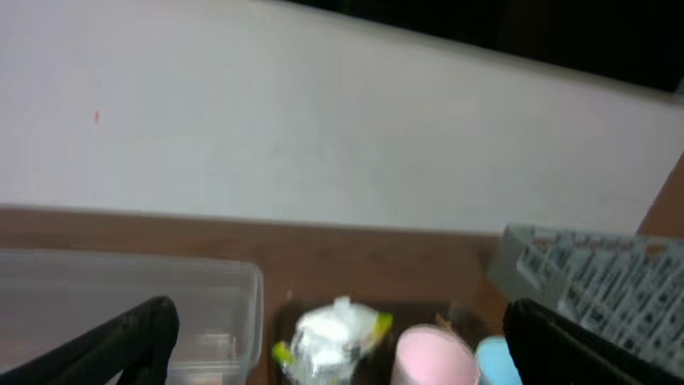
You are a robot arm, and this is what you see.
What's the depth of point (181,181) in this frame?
~59.4 cm
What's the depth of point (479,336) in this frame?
~47.8 cm
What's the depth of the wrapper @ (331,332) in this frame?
~40.7 cm
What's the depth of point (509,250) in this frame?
~59.0 cm
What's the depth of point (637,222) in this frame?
~92.8 cm
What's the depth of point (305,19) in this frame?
~53.5 cm
